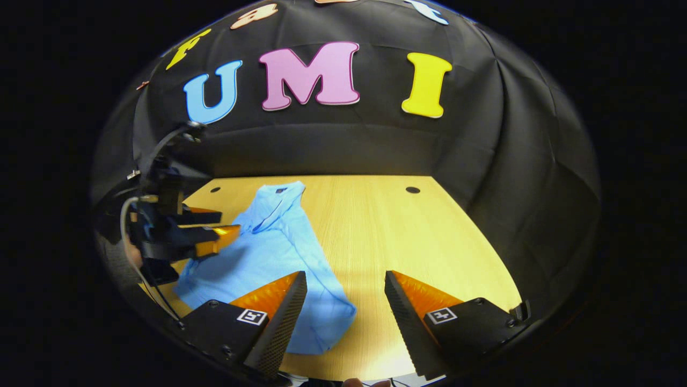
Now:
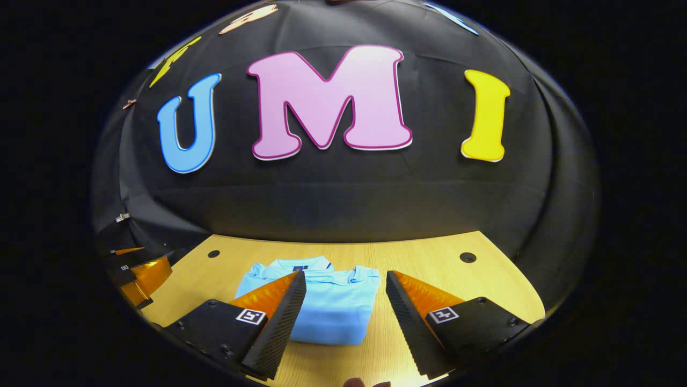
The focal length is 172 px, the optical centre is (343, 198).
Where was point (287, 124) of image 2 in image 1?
[283, 90]
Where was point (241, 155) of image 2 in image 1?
[253, 108]
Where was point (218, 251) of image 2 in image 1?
[219, 188]
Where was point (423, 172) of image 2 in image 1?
[371, 121]
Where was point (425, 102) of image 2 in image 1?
[372, 76]
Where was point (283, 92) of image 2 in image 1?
[281, 73]
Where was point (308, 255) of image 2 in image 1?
[288, 182]
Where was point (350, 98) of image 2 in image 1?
[320, 75]
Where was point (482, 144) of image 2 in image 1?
[421, 104]
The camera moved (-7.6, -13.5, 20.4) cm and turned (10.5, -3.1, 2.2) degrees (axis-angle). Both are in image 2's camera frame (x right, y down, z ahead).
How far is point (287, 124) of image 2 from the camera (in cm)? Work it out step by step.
Match in image 1: (283, 90)
Lens distortion: too large to triangulate
Depth by eye ≈ 32.5 cm
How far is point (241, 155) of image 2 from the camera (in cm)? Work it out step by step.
Match in image 1: (253, 108)
Lens distortion: too large to triangulate
Depth by eye ≈ 36.7 cm
